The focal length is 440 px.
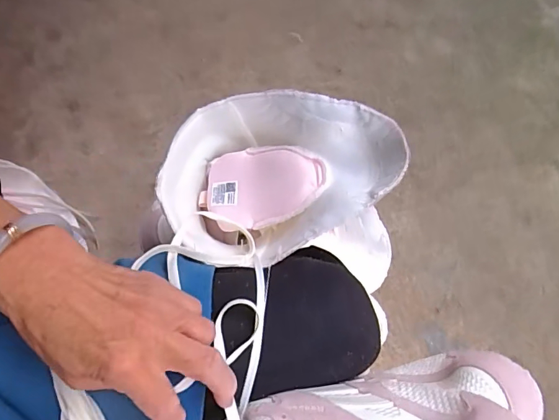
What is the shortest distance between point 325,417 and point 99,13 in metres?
1.165

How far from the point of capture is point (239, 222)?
400mm

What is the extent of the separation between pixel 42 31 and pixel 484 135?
1.079m

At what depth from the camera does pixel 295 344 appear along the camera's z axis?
32.4 cm

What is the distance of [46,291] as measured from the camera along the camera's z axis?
247 millimetres

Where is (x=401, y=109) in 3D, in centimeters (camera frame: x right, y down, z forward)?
(27.3, -22.7, 100.3)

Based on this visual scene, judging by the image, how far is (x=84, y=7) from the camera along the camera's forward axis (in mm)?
1124

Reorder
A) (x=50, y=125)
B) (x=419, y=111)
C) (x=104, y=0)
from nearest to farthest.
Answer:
(x=50, y=125)
(x=419, y=111)
(x=104, y=0)

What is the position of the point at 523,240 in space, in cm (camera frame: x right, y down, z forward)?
(46.9, 5.9, 86.8)

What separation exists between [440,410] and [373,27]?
101.7cm

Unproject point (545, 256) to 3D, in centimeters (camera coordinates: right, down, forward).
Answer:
(50.0, 8.7, 85.0)

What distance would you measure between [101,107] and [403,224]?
68.8 cm

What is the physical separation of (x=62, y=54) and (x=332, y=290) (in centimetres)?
100.2

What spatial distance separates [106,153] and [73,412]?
2.238ft

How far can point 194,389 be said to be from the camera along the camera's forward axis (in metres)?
0.295

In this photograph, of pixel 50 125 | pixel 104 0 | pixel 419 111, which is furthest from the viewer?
pixel 104 0

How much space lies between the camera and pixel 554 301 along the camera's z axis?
0.796m

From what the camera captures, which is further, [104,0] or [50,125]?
[104,0]

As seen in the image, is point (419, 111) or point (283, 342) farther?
point (419, 111)

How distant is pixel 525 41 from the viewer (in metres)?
1.136

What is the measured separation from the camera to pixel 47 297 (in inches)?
9.68

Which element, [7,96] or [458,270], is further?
[7,96]

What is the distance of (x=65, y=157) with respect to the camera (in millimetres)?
868
